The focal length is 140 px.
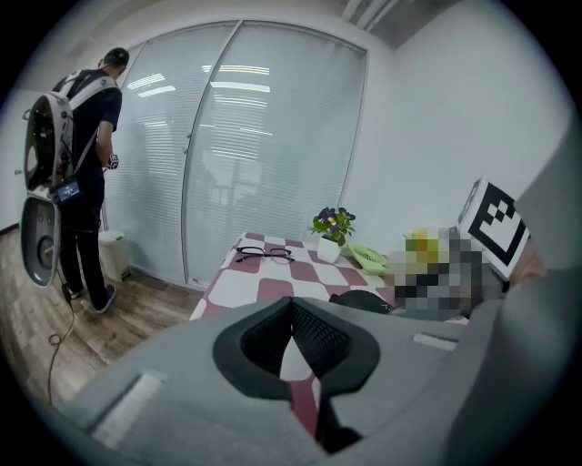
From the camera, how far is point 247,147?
749 mm

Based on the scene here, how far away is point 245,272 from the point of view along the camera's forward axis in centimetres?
25.4

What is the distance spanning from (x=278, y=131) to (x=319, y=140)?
0.266 m

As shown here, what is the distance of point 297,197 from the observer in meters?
0.879

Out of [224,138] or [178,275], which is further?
[178,275]

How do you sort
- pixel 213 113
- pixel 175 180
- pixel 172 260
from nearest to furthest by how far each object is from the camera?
pixel 213 113 → pixel 175 180 → pixel 172 260

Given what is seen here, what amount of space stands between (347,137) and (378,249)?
0.765 metres

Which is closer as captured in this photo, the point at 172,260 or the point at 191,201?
the point at 191,201

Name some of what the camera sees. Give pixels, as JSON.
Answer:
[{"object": "person", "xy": [76, 172]}]

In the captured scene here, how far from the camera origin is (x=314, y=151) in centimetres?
79.8

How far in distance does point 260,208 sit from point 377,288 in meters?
0.773

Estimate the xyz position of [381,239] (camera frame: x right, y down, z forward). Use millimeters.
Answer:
(552, 45, 754)

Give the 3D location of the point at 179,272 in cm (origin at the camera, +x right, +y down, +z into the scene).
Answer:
(-92.1, 33.1, 92.7)

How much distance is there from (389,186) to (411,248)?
0.516m

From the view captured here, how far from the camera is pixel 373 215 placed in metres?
0.863

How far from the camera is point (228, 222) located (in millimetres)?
877

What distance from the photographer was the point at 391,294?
0.274 meters

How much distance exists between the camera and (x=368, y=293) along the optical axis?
18.1 centimetres
